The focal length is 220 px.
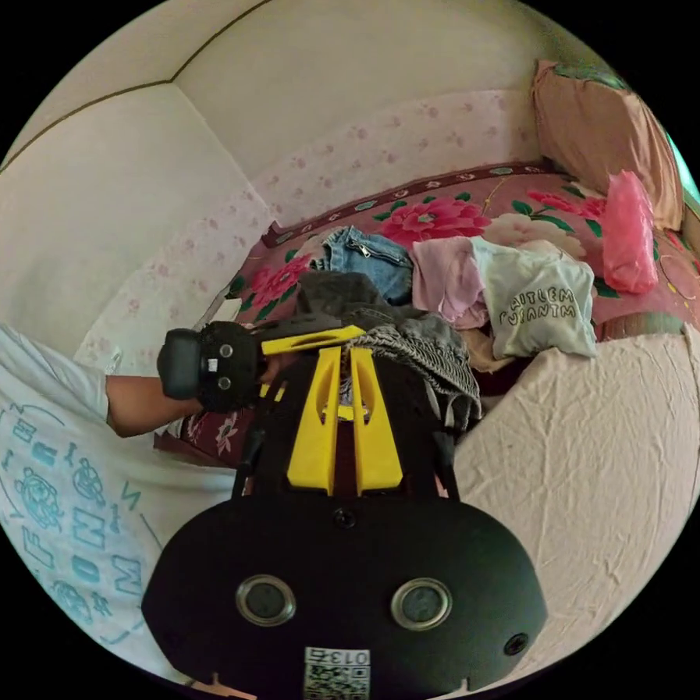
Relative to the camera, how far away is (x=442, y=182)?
1.035 meters

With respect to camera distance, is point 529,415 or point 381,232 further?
point 381,232

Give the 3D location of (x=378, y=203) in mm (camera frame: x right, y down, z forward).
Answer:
(183, -914, 1185)

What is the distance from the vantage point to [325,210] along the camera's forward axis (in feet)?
4.718

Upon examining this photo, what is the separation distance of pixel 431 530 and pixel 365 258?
0.524 meters

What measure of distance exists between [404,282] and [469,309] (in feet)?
0.532

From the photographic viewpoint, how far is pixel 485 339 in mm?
417

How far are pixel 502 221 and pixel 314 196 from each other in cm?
125.5

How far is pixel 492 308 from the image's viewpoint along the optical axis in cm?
40.3

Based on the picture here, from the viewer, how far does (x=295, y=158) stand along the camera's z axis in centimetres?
112.5

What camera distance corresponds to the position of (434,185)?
1058 mm

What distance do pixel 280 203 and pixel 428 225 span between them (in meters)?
1.191

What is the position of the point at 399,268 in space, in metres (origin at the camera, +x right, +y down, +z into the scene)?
(0.121, -0.196, 0.497)

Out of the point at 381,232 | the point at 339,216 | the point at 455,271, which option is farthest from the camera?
the point at 339,216

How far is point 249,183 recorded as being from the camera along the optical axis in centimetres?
128.1

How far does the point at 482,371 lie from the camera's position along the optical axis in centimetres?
38.2

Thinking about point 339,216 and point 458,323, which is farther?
point 339,216

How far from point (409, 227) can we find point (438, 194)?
0.388 m

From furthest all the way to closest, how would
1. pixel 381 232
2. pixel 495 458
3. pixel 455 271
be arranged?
pixel 381 232 → pixel 455 271 → pixel 495 458

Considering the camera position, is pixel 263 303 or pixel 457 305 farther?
pixel 263 303

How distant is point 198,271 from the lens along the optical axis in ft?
3.599

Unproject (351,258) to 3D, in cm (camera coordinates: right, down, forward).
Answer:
(0.5, -21.7, 49.4)

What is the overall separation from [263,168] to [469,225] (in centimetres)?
143.5
